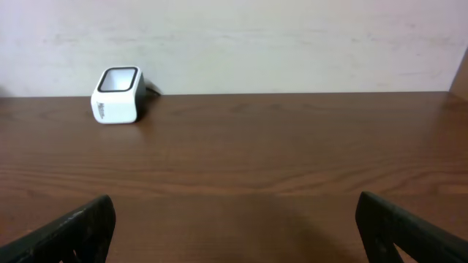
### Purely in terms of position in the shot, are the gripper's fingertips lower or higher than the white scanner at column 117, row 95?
In the shot, the gripper's fingertips appear lower than the white scanner at column 117, row 95.

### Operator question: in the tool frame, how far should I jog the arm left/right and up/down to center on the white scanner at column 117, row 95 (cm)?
Shift 22.5 centimetres left and 5.7 centimetres down.

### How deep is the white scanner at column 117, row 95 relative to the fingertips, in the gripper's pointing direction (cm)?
Estimated 37.1 centimetres.

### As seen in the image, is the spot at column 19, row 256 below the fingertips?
Yes.

